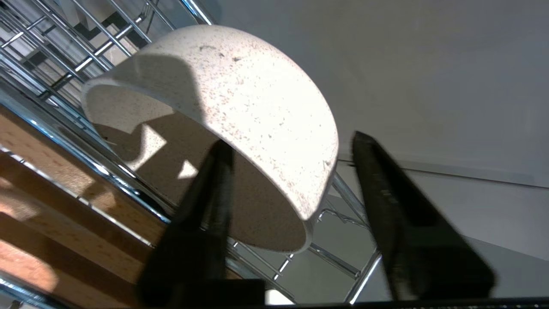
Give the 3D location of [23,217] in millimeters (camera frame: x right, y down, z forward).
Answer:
(-91, 22, 100)

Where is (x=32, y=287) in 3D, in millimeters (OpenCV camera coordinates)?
(-90, 48, 103)

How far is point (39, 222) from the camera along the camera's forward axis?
0.336ft

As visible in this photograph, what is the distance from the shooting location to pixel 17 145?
0.323ft

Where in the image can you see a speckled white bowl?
(239,107)

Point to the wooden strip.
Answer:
(55, 206)

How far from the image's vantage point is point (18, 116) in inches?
3.85

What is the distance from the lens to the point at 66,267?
0.352 feet

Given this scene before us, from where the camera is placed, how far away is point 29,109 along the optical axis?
0.101 m

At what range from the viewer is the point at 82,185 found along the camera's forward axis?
109 mm

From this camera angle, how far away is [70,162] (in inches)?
4.15

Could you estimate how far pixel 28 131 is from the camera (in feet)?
0.324
